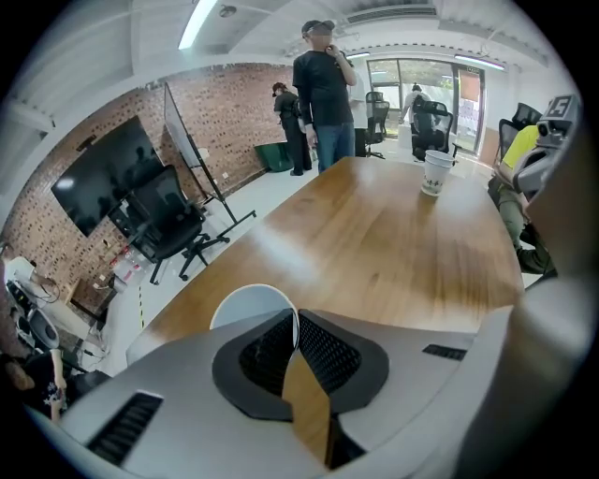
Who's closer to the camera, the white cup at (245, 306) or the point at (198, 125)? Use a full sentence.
Looking at the white cup at (245, 306) and the point at (198, 125), what sits nearer the lens is the white cup at (245, 306).
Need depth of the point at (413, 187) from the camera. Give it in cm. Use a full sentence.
Along the camera's viewing axis, the point at (413, 187) is 31.9 centimeters out.
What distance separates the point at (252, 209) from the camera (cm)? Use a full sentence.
In this image, the depth of the point at (252, 209) is roughly 191.9 centimeters.
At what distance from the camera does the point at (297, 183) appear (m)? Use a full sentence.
Seen from the camera, the point at (297, 183) lies at a depth of 2.206 meters.
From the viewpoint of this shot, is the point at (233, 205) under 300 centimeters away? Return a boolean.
True
